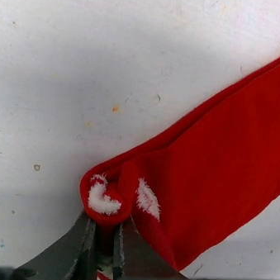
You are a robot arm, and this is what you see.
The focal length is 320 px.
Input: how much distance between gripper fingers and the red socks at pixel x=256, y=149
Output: About 3.6 inches
